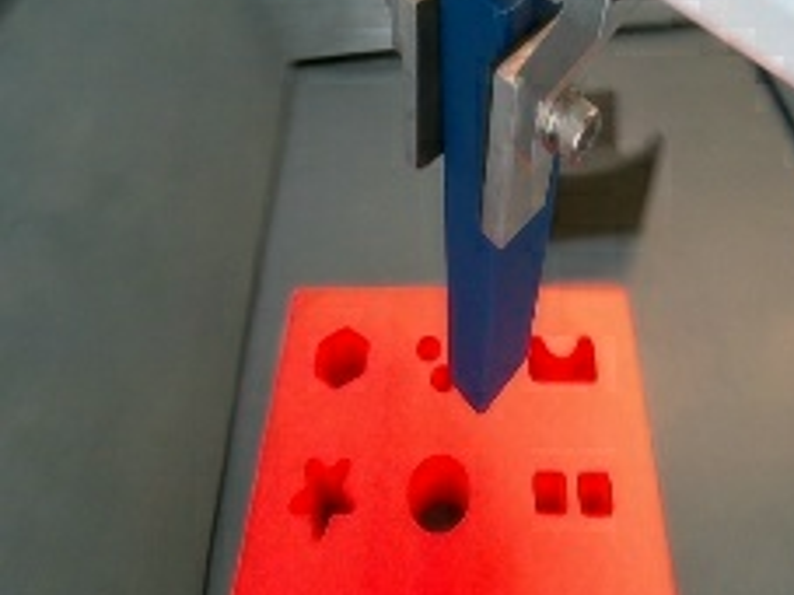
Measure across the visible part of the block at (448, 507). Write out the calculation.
Real size ≈ 22.7 cm
Edges: (253, 507), (659, 507)
Size in pixels = 659 - 253 = 406 px
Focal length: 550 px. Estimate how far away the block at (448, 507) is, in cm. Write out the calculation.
Depth = focal length × real size / size in pixels = 550 × 22.7 / 406 = 30.8 cm
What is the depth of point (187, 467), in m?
0.355
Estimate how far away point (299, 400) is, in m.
0.344
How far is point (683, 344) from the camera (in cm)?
40.7
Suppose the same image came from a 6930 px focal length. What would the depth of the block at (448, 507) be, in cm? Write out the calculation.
Depth = focal length × real size / size in pixels = 6930 × 22.7 / 406 = 387.5 cm
